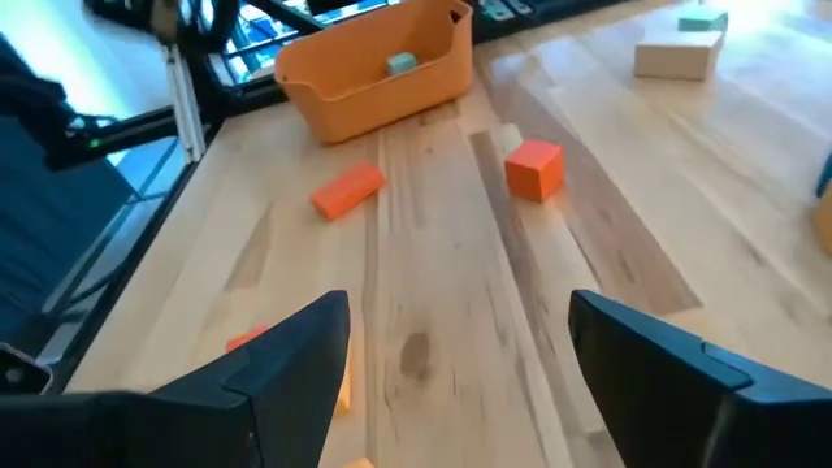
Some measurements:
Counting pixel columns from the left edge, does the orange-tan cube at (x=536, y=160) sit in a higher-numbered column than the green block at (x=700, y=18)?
no
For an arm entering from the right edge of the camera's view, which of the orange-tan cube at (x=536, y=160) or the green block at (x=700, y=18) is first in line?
the green block
